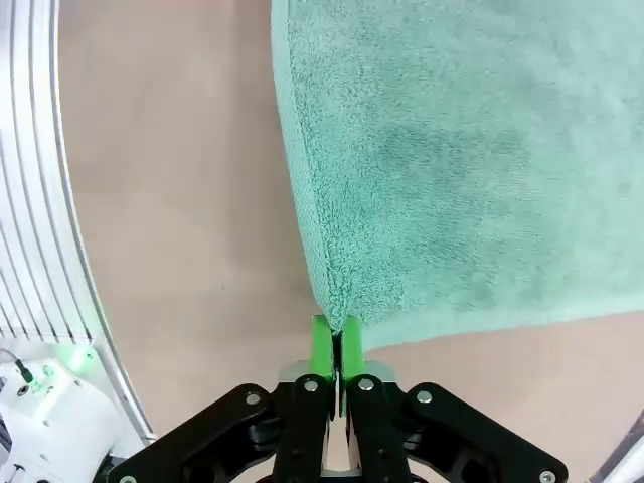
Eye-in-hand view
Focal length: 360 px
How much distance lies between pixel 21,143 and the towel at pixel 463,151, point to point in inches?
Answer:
15.8in
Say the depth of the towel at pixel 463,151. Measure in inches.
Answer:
6.3in
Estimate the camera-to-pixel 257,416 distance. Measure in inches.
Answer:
3.6in
